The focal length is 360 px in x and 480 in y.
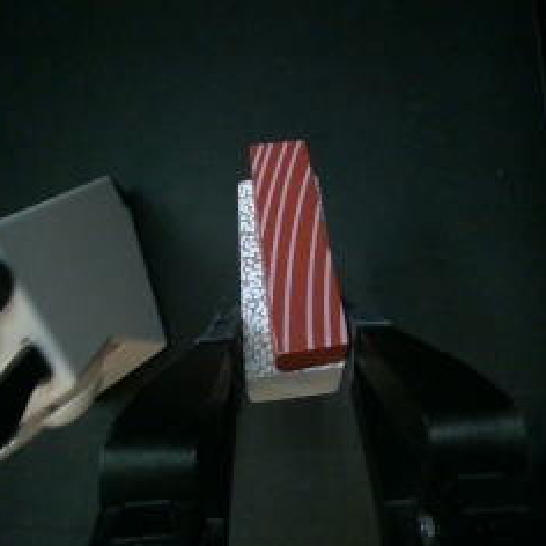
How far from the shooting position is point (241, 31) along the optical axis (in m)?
0.284

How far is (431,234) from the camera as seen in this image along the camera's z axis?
224 mm

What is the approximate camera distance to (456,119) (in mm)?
230

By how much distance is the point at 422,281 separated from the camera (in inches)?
8.73

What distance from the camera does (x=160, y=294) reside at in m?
0.270

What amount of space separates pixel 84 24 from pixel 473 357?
1.226 ft

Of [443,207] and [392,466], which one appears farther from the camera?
[443,207]

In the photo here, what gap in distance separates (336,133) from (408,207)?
0.205 ft

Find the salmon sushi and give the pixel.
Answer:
(292, 251)

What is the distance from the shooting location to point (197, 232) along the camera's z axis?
0.886ft

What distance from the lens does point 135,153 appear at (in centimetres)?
29.5

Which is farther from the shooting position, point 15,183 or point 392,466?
point 15,183

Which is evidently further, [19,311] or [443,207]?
[443,207]

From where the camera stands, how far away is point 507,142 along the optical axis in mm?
220

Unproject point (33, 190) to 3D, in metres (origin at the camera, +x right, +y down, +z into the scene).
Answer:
(-0.211, -0.054, 0.318)

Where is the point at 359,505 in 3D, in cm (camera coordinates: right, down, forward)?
(5.2, 10.4, 21.4)

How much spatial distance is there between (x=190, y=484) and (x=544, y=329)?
8.43 inches
